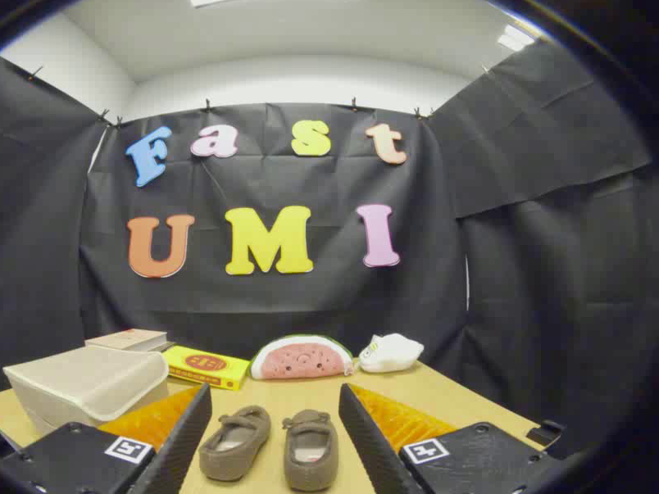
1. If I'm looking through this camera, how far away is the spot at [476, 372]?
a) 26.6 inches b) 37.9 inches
b) 37.9 inches
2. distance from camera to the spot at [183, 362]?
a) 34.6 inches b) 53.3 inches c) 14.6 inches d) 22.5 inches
d) 22.5 inches
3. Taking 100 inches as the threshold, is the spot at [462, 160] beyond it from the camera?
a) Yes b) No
b) No
